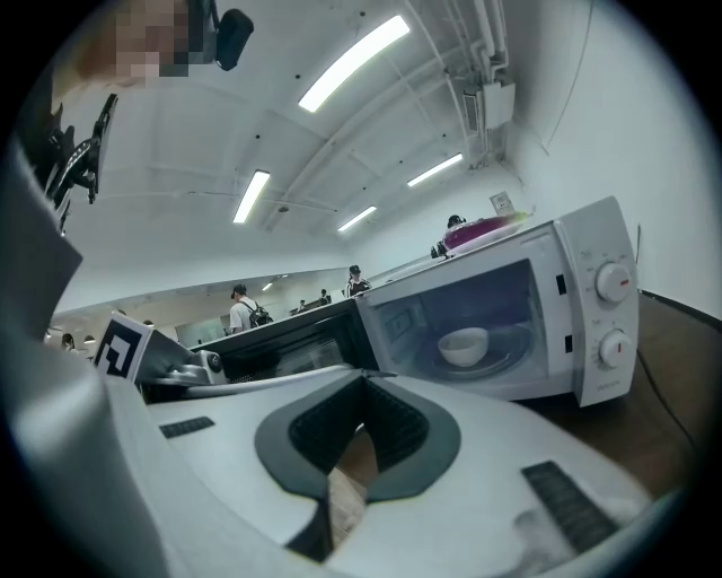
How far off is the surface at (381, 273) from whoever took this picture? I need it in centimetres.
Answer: 499.1 centimetres
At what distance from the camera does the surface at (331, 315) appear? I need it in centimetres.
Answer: 30.1 centimetres
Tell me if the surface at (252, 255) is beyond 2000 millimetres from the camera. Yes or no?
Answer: Yes
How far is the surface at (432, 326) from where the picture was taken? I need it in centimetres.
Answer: 52.6 centimetres
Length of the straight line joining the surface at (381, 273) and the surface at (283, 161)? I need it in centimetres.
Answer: 368.5 centimetres
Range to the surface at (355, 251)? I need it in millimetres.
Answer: 5374 millimetres
